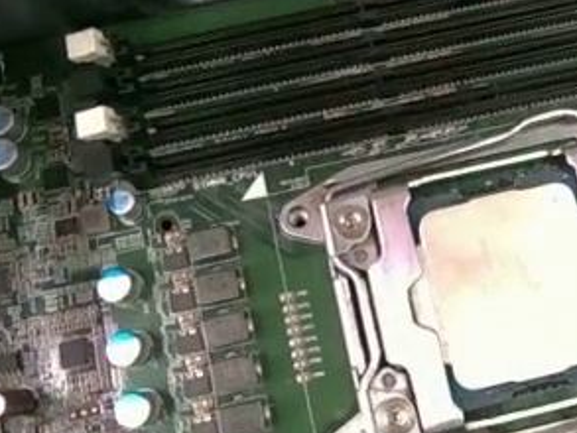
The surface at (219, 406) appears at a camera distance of 18.3 cm.
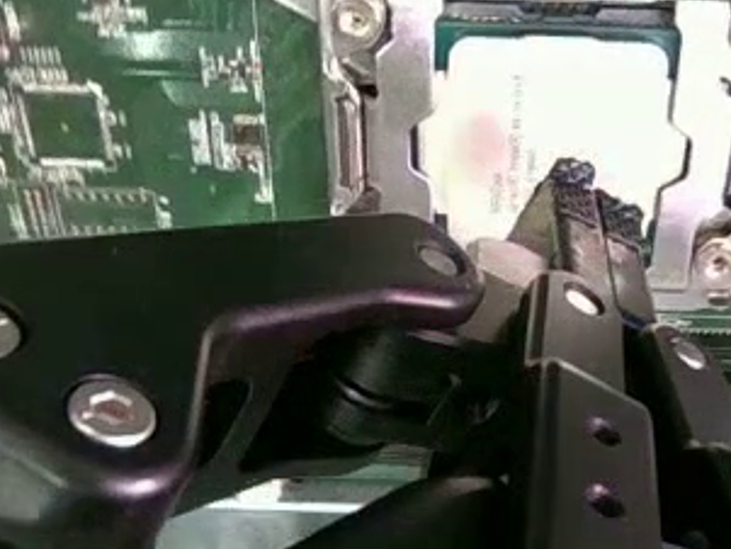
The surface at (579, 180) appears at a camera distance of 15.3 cm.
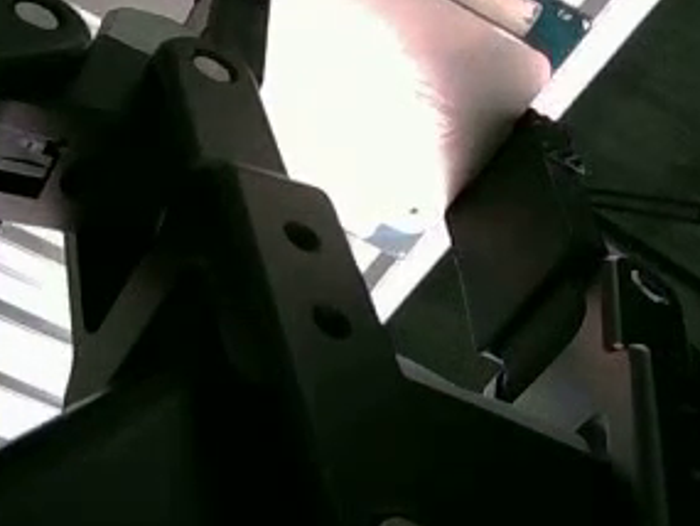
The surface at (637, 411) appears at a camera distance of 9.4 cm.
